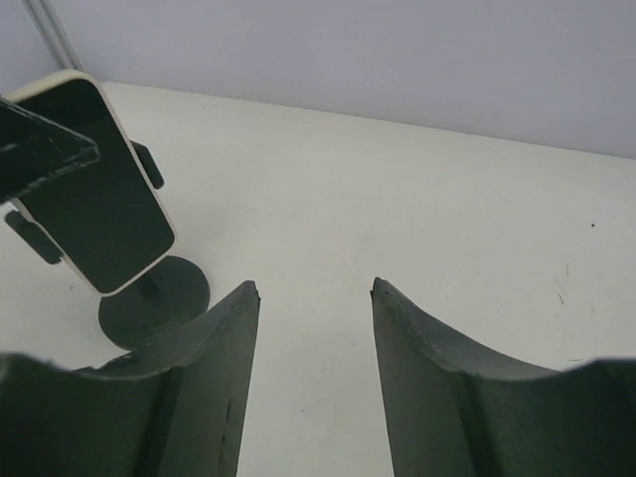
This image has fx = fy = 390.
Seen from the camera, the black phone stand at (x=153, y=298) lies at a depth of 0.388 metres.
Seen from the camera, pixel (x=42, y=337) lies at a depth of 0.390 metres.
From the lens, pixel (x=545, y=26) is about 0.480 metres away.
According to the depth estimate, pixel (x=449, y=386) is 0.062 metres from the camera.
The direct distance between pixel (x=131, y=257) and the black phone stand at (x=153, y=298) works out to 0.089 metres.
